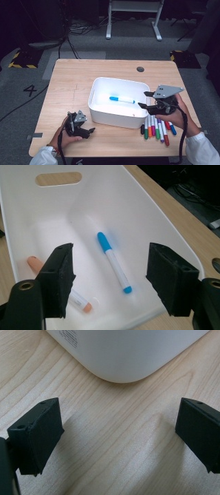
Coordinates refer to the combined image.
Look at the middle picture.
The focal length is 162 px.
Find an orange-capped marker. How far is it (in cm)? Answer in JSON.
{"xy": [34, 263], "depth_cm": 26.5}
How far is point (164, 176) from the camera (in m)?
1.53
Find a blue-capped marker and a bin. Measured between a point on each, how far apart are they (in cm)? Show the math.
Blue-capped marker: pixel (114, 262), depth ≈ 30.0 cm
Bin: pixel (33, 223), depth ≈ 31.8 cm
Difference in the image plane ≈ 17.4 cm
Depth difference = 31.8 − 30.0 = 1.8 cm
Distance = √(difference in the image plane² + depth difference²) = √(17.4² + 1.8²) = 17.5 cm
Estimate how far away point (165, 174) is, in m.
1.51
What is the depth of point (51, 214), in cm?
33.1
